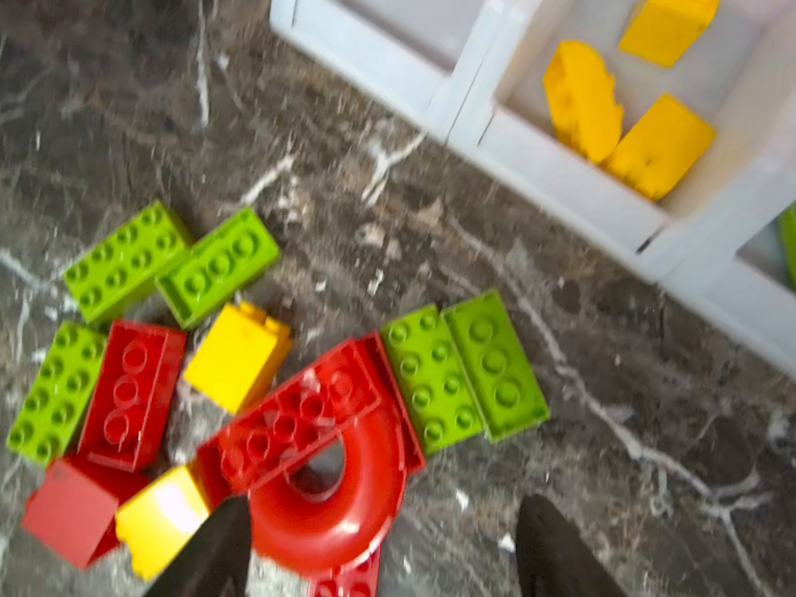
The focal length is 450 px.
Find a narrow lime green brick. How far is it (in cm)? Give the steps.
Pixel: (499, 371)
Edges: (468, 377), (524, 353)
Span in pixels = √((524 - 468)² + (377 - 353)²) = 61 px
Physical span ≈ 3.1 cm
Depth = focal length · physical span / span in pixels = 450 · 3.1 / 61 = 22.9 cm
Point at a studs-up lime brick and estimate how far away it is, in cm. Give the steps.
Pixel: (53, 410)
Edges: (34, 383), (87, 408)
Span in pixels = √((87 - 34)² + (408 - 383)²) = 59 px
Physical span ≈ 3.2 cm
Depth = focal length · physical span / span in pixels = 450 · 3.2 / 59 = 24.4 cm
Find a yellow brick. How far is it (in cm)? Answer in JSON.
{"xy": [245, 349], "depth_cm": 21.9}
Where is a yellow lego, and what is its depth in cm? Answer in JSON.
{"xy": [677, 9], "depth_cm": 22.6}
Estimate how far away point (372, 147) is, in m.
0.268
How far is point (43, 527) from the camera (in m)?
0.209
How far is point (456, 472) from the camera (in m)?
0.230
